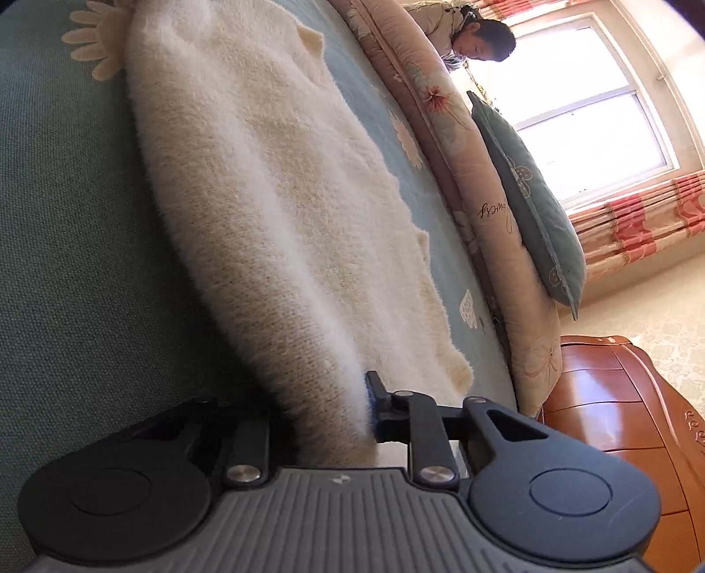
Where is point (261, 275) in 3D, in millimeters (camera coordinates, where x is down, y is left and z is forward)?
(-8, 22, 90)

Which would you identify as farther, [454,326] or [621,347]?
[621,347]

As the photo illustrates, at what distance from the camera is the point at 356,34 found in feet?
2.35

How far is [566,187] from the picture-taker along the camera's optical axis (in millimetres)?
1853

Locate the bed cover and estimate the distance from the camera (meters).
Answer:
(66,220), 0.078 meters

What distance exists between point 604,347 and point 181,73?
1.68m

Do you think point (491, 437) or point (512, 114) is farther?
point (512, 114)

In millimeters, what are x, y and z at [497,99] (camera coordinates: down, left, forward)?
(-1515, -1171, 1902)

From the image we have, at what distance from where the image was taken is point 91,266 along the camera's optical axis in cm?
8.5

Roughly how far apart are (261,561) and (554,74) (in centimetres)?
285.8

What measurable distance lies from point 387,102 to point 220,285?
0.71 m

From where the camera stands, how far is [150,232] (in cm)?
10.8

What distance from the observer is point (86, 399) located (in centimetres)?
7.3

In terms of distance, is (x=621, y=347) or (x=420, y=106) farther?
(x=621, y=347)

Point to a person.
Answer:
(476, 35)

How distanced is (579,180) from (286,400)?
2593 millimetres

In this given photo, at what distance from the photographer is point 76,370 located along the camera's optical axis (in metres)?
0.07

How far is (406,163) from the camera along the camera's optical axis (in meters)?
0.55

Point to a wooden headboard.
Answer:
(617, 418)

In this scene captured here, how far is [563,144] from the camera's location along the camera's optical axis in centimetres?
177.7
